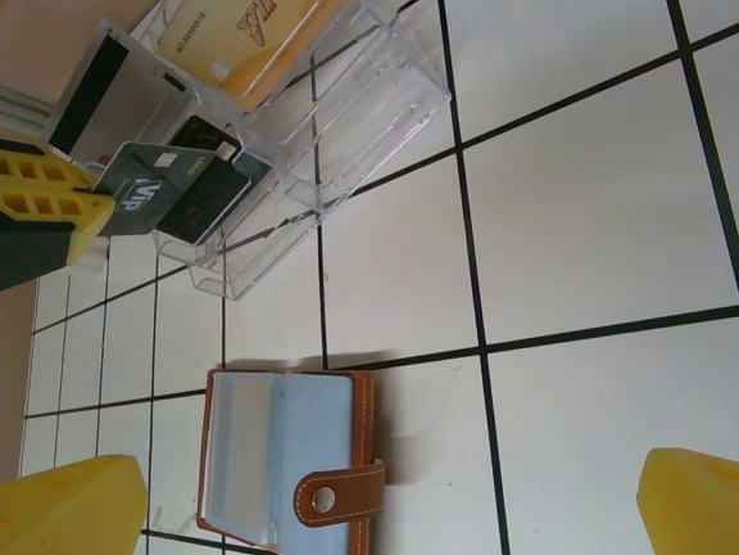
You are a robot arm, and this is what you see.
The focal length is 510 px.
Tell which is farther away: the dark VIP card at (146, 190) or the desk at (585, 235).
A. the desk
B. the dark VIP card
B.

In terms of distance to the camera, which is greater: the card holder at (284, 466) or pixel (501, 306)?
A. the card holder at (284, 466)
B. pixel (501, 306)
A.

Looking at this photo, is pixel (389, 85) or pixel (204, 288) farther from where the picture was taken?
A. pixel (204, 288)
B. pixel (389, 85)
A.

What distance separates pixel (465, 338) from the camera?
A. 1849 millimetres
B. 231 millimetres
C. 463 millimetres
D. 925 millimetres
B.

